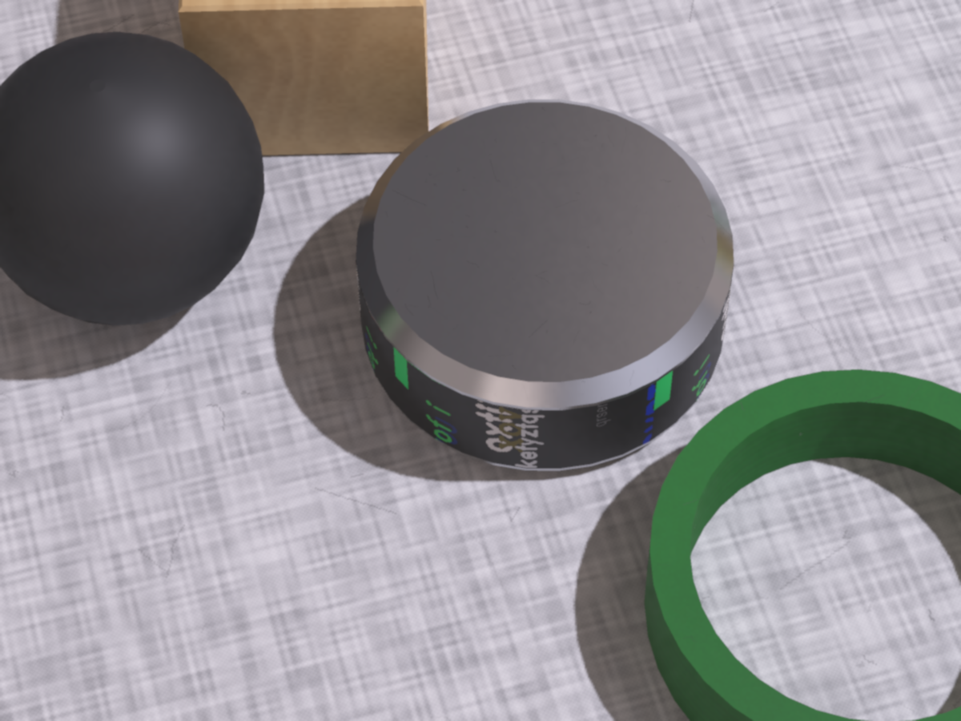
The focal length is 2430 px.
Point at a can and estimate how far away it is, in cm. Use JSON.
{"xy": [544, 283], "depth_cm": 53.7}
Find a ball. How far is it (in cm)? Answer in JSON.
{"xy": [124, 178], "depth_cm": 52.3}
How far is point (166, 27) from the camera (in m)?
0.623
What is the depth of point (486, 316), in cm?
53.2
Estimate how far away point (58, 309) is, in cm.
54.8
